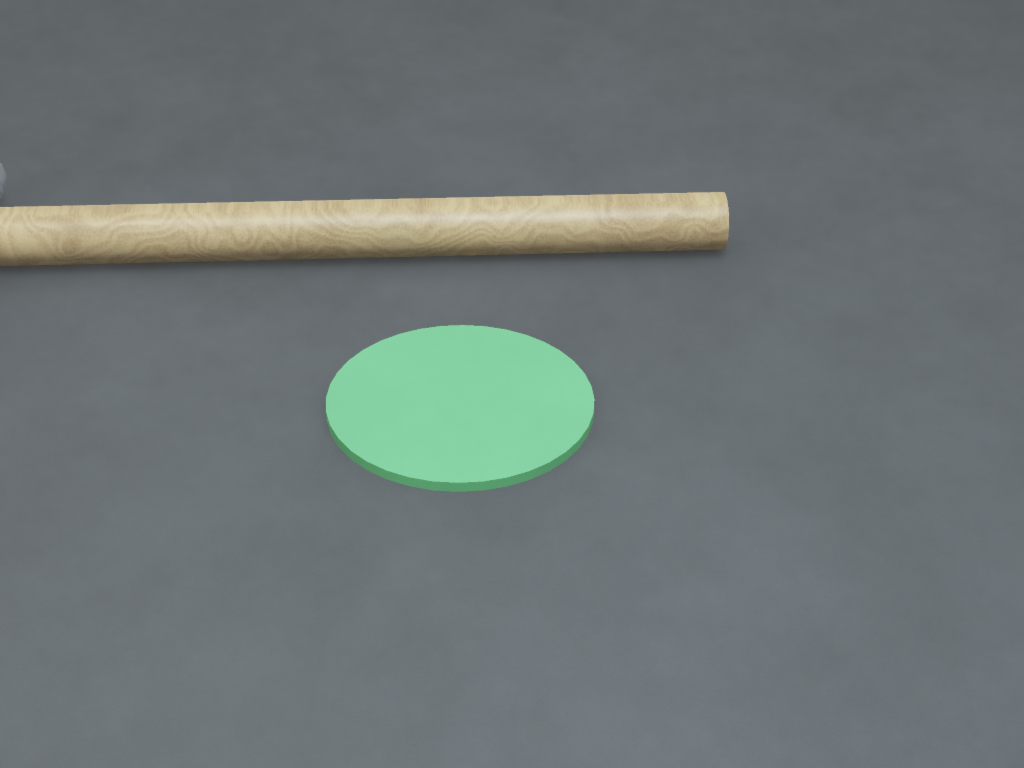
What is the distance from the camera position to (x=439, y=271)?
67.8 centimetres

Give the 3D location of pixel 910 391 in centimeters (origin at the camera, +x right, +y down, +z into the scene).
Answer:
(15.2, 0.3, 61.0)

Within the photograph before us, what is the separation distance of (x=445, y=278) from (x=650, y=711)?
0.832ft

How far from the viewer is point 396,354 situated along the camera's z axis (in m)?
0.620

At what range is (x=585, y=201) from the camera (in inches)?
26.65

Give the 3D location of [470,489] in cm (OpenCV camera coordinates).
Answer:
(-1.4, 3.7, 55.8)

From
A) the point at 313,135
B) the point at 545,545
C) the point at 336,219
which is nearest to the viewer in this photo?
the point at 545,545

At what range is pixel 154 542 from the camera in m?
0.534

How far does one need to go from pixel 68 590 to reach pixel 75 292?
0.184m

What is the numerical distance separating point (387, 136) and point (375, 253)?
0.124 m

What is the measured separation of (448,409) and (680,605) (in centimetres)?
12.6

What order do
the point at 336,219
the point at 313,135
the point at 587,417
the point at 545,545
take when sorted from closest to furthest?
1. the point at 545,545
2. the point at 587,417
3. the point at 336,219
4. the point at 313,135

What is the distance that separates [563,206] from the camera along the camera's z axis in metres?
0.675

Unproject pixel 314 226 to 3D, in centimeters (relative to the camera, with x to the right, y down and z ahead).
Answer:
(-8.2, -6.6, 66.7)

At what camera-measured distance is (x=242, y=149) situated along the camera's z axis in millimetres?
768

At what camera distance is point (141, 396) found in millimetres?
602

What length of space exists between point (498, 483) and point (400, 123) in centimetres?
29.0

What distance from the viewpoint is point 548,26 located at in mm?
894

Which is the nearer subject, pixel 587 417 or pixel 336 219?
pixel 587 417

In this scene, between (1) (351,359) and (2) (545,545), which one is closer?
(2) (545,545)

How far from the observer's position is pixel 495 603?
1.680 ft

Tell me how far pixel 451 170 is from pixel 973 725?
382 mm
